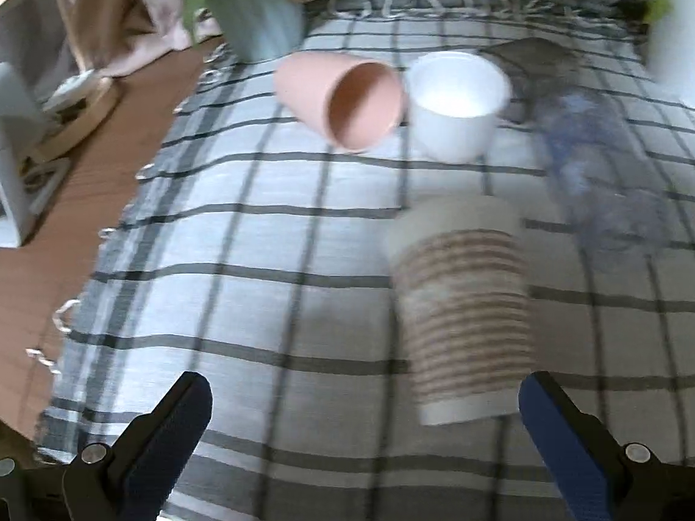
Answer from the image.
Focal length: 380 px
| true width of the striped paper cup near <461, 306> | 6.1 cm |
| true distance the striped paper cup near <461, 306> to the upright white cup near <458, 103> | 14.8 cm |
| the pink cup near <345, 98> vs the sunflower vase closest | the pink cup |
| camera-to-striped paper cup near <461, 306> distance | 14.8 cm |
